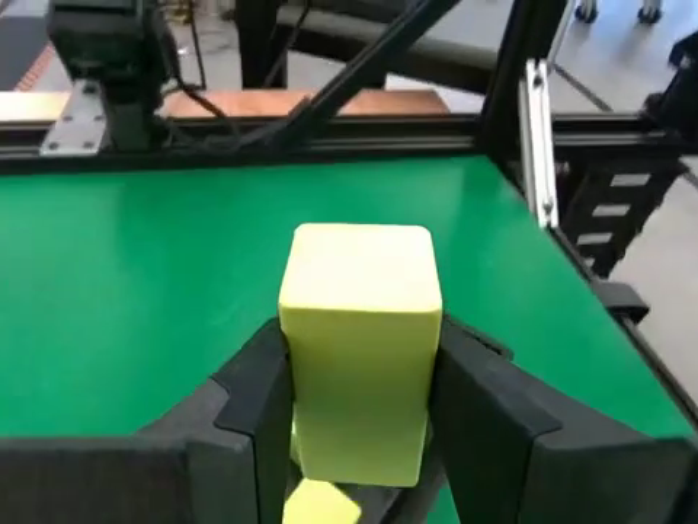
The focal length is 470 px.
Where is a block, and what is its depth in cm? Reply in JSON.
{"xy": [361, 306], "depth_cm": 8.5}
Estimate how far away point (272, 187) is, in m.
0.43
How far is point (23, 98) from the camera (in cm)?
51.1
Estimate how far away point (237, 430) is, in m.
0.06
